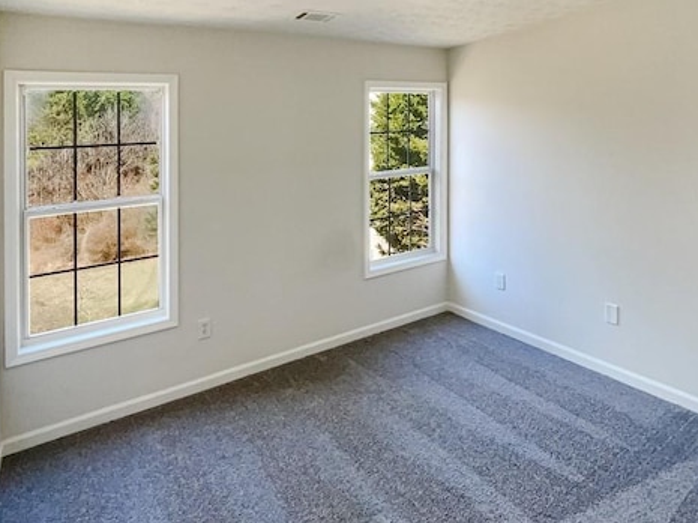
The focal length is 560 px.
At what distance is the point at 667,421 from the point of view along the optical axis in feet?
10.3

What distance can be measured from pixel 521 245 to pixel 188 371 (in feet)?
8.28

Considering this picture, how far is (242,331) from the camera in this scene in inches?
150

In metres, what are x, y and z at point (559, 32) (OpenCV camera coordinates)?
(1.39, -1.51, 3.63)

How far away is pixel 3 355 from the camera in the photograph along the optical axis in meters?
2.94

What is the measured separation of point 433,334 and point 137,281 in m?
2.27

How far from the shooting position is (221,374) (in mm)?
3741

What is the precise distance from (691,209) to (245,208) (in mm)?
2658

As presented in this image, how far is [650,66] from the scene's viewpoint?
3.15 m

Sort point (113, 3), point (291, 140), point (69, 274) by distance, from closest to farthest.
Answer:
1. point (113, 3)
2. point (69, 274)
3. point (291, 140)

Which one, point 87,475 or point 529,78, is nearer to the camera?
point 87,475

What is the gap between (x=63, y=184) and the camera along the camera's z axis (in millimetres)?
3140

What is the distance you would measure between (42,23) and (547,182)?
127 inches

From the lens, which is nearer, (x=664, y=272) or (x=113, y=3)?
(x=113, y=3)

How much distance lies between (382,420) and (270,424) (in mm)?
629

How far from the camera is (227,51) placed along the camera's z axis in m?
3.48

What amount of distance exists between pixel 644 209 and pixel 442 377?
1632mm

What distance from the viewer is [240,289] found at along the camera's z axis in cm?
376

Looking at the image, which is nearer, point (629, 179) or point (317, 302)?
point (629, 179)

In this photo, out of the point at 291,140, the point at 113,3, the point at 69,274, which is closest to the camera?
the point at 113,3

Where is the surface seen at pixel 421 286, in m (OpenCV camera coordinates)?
(0.62, 0.21, 4.80)

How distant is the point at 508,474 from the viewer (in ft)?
8.86

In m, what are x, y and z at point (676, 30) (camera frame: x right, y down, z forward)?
(1.78, -1.26, 2.99)
